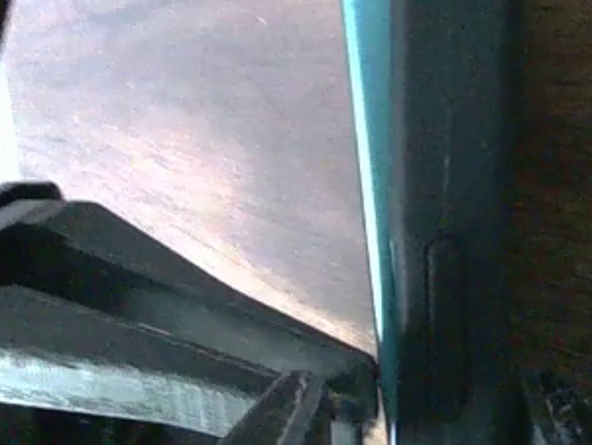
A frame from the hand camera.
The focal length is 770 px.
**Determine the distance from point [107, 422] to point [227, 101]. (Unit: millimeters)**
108 millimetres

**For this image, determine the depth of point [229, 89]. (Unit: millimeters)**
238 millimetres

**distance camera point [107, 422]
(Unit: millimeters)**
169 millimetres

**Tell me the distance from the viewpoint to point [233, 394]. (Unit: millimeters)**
130 millimetres

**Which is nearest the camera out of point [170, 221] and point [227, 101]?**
point [227, 101]

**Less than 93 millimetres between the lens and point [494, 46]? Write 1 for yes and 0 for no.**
1

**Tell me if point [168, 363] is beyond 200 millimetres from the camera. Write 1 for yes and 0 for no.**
0

